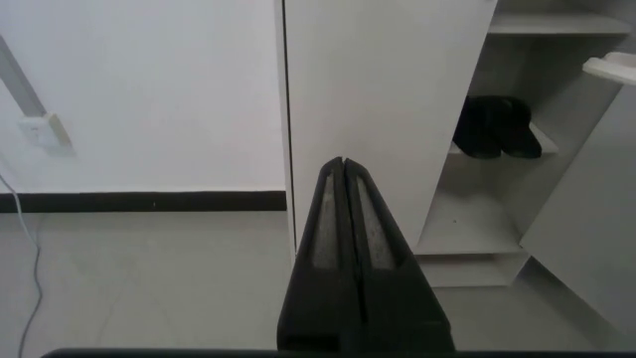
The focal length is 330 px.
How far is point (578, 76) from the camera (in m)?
0.535
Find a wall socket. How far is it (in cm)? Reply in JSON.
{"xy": [43, 129], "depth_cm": 72.0}
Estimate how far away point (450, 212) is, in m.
0.742
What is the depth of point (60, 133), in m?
0.742
